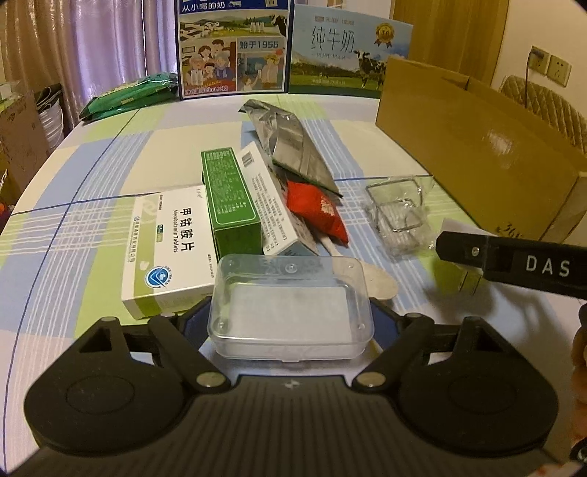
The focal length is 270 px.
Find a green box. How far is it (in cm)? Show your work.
Location: (235, 219)
Endpoints: (208, 206), (251, 199)
Size in the image = sqrt((251 - 208)^2 + (206 - 199)^2) = 44 px
Actual size: about 3.0 cm
Depth = focal length * actual size / size in the image = 270 * 3.0 / 44 = 18.4 cm
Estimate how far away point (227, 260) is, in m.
0.155
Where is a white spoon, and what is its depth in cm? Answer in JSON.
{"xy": [382, 285], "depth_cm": 18.4}
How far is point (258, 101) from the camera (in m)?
0.319
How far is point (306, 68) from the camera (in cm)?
49.1
